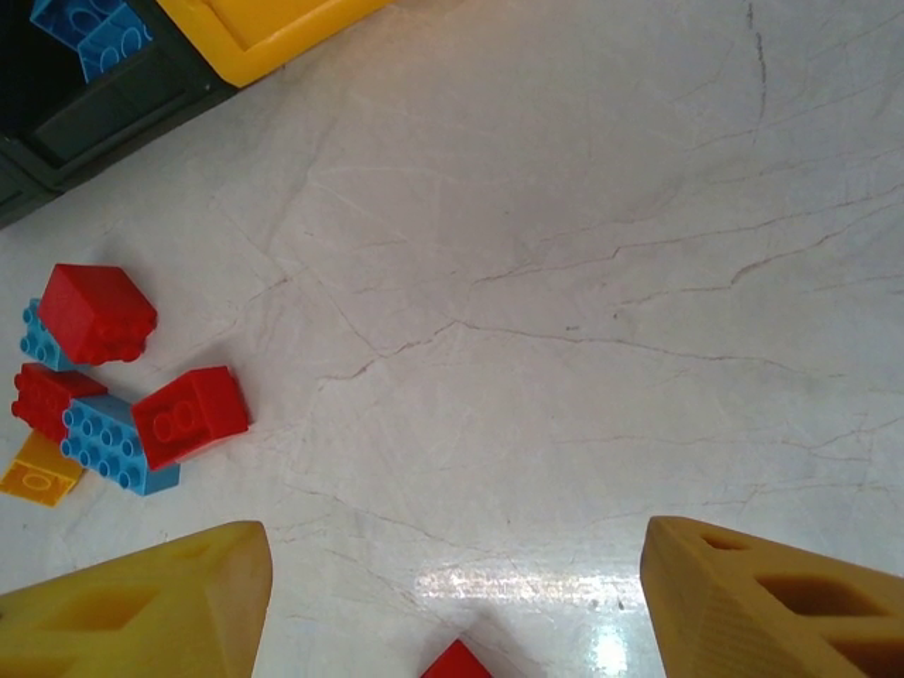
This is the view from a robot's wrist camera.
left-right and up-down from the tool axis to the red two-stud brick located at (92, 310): 163 mm to the left, 26 mm down.
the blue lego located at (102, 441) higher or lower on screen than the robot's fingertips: Higher.
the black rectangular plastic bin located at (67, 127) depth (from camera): 232 mm.
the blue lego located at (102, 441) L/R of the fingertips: Left.
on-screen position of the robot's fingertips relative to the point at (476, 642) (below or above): Above.
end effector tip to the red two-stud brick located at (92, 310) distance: 232 mm.
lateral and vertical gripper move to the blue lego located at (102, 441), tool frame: 168 mm to the left, 89 mm down.
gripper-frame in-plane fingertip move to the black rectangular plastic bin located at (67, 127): 162 mm to the left, 51 mm up.
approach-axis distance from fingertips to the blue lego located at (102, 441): 149 mm.
